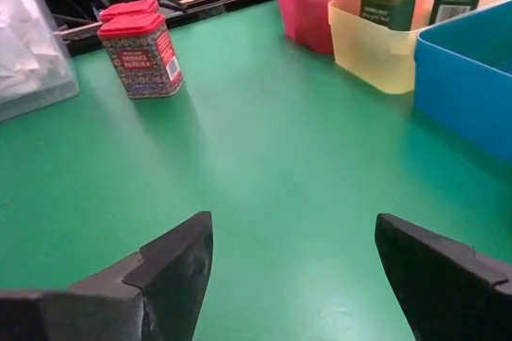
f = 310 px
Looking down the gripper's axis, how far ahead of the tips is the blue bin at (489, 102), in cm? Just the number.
12.5
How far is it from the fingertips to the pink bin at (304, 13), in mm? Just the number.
354
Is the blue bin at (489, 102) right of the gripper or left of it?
right
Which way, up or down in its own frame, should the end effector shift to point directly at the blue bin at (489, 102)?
up
